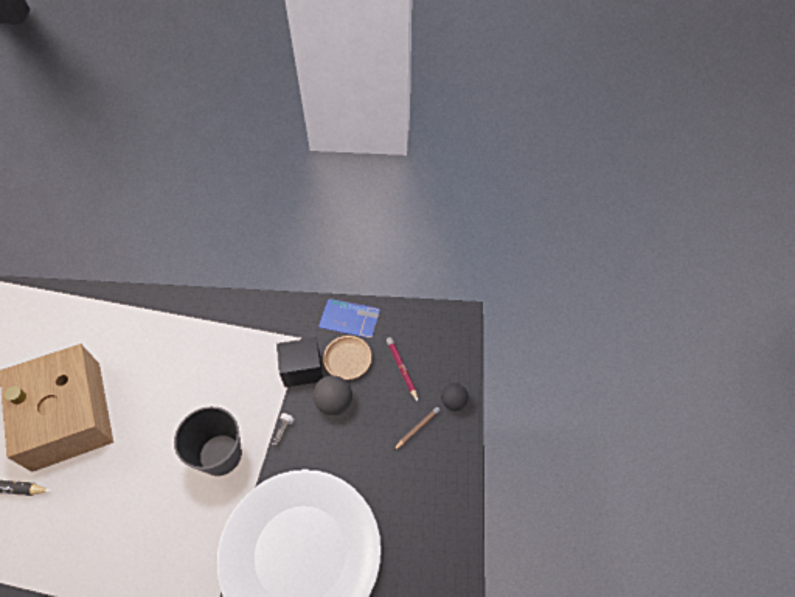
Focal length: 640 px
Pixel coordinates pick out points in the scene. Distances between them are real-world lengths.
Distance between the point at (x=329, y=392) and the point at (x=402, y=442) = 12.5 centimetres
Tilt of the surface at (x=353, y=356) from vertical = 90°
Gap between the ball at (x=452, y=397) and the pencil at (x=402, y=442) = 0.9 centimetres
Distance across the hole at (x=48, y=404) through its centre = 2.9 centimetres
